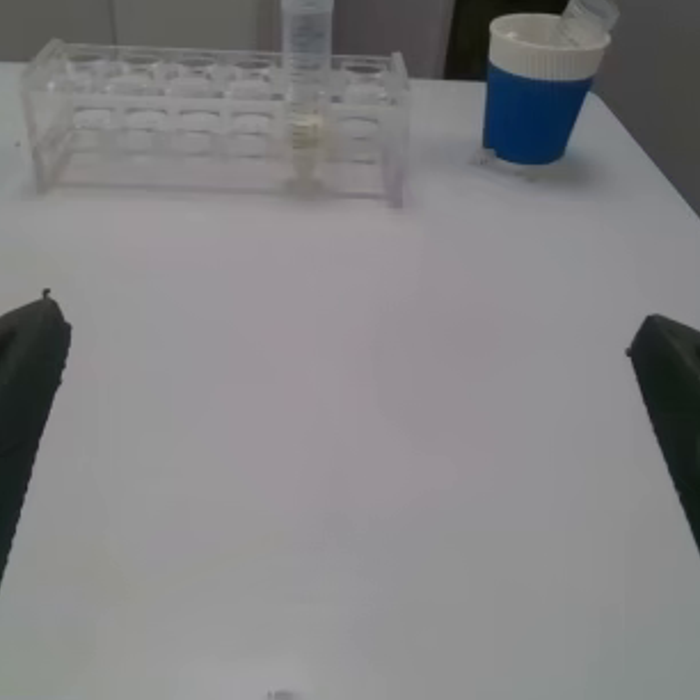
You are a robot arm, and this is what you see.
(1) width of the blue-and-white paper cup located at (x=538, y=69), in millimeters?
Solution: 66 millimeters
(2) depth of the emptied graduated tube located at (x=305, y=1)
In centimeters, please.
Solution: 42.7 centimeters
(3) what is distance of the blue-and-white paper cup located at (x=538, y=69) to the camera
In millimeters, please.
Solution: 474 millimeters
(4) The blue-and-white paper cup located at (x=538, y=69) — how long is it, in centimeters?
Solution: 10.1 centimeters
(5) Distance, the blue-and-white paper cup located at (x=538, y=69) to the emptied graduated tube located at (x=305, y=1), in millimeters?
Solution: 159 millimeters
